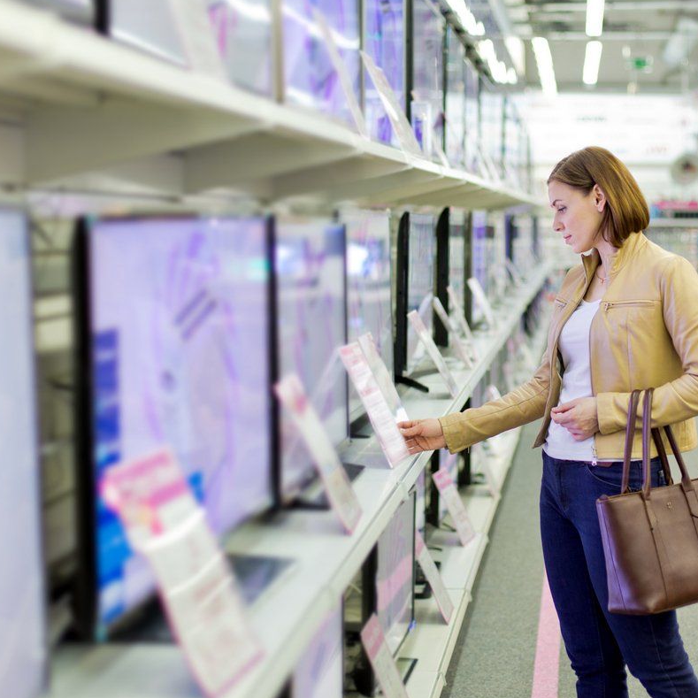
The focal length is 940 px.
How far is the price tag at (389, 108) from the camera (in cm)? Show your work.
Opposite edges: (368, 54), (413, 155)
Actual size: about 27.0 cm
Size in the image = sqrt((413 - 368)^2 + (155 - 54)^2) = 111 px
Depth = focal length * actual size / size in the image = 940 * 27.0 / 111 = 228.6 cm
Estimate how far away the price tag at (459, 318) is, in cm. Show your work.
Opposite edges: (449, 286), (471, 342)
Actual size: about 23.4 cm
Size in the image = sqrt((471 - 449)^2 + (342 - 286)^2) = 60 px
Depth = focal length * actual size / size in the image = 940 * 23.4 / 60 = 366.6 cm
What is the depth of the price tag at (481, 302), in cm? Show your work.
Opposite edges: (468, 278), (493, 327)
Actual size: about 23.9 cm
Size in the image = sqrt((493 - 468)^2 + (327 - 278)^2) = 55 px
Depth = focal length * actual size / size in the image = 940 * 23.9 / 55 = 408.5 cm
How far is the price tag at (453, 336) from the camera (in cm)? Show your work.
Opposite edges: (432, 298), (472, 367)
Actual size: about 28.0 cm
Size in the image = sqrt((472 - 432)^2 + (367 - 298)^2) = 80 px
Depth = focal length * actual size / size in the image = 940 * 28.0 / 80 = 329.0 cm
